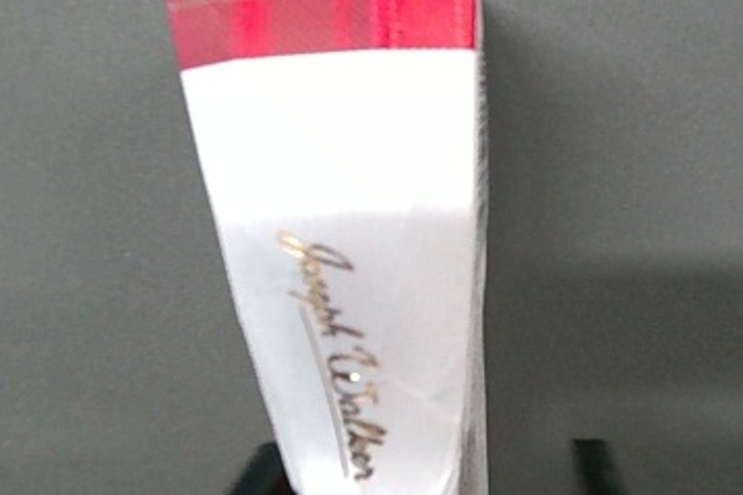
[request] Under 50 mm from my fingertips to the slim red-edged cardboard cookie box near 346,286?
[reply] no
